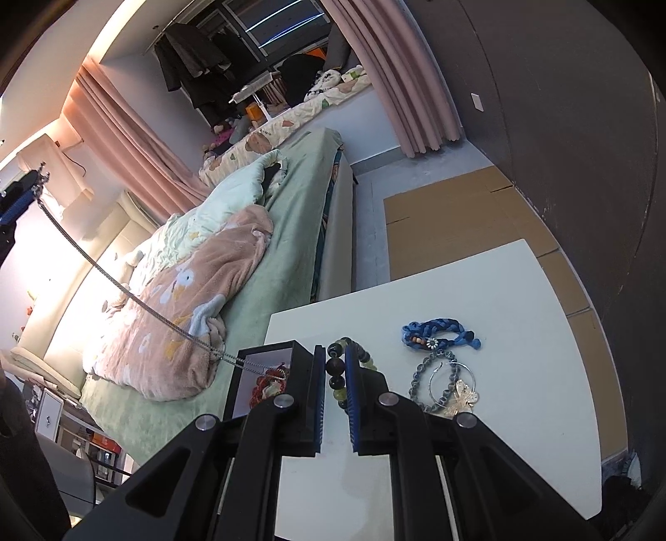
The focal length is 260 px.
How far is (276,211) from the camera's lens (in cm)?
82.1

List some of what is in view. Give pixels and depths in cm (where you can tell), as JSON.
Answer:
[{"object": "bed", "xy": [291, 233], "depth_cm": 68.5}, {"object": "blue braided bracelet", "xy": [439, 335]}, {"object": "white table", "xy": [520, 416], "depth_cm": 17.6}, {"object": "chain", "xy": [125, 291]}, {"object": "box", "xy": [272, 363], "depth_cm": 36.7}, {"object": "dark wall", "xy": [583, 146]}]

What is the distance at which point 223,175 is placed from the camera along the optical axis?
179.6cm

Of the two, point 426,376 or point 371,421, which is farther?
point 426,376

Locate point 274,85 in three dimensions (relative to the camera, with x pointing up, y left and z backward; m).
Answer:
(1.867, 0.544, -1.818)

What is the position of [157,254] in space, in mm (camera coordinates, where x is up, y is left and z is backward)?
(171, 987, -1194)

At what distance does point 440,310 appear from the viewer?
1.006 feet

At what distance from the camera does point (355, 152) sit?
5.325ft

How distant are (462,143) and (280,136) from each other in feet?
4.12

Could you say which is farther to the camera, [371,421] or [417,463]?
[371,421]

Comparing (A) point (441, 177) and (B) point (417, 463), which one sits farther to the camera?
(A) point (441, 177)

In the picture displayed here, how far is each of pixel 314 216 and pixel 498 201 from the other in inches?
32.51

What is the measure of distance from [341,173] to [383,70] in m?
0.70

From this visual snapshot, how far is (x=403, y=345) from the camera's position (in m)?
0.31

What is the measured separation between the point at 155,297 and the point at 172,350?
405 millimetres

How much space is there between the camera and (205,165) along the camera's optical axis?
1820mm

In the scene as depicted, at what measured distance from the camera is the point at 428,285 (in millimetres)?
339

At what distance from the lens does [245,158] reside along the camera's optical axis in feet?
5.51
